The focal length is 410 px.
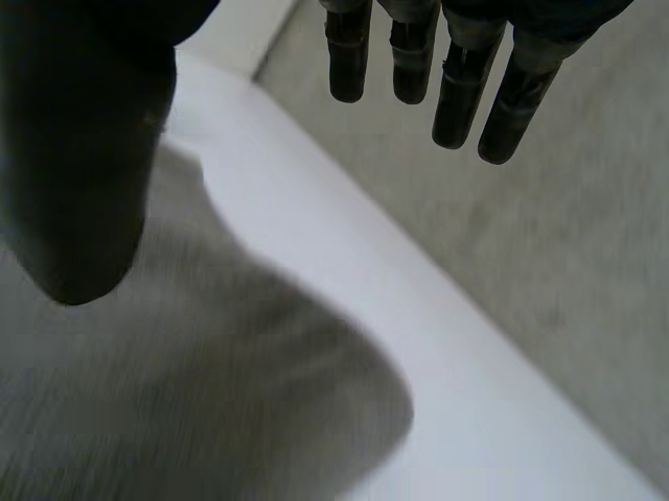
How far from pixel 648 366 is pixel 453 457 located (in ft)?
1.261

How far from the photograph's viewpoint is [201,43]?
0.799m

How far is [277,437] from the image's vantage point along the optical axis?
0.228m

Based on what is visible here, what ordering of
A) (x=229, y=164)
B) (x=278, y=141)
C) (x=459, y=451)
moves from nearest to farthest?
1. (x=459, y=451)
2. (x=229, y=164)
3. (x=278, y=141)

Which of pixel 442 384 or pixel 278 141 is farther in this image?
pixel 278 141

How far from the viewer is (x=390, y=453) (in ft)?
0.901

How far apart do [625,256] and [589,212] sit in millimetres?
74

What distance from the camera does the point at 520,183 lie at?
620 mm

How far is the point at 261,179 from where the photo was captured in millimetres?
506

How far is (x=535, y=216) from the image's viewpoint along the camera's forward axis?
0.607 metres

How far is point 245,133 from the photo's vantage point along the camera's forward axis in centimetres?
60.5

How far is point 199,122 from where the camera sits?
0.525 m

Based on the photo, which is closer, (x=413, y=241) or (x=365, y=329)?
(x=365, y=329)

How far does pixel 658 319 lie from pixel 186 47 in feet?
2.895

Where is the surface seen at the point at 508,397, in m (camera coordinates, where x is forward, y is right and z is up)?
(0.462, 0.201, -0.170)

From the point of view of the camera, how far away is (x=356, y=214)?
63.8 centimetres

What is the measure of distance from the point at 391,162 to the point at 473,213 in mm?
176

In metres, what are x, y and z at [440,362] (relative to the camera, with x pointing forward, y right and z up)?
(0.423, 0.113, -0.119)

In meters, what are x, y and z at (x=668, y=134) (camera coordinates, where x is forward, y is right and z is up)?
(0.518, 0.429, 0.144)

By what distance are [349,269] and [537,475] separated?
0.862ft

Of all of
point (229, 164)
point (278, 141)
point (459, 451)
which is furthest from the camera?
point (278, 141)

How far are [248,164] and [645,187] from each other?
0.514 meters

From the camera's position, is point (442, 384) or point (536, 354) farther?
point (536, 354)
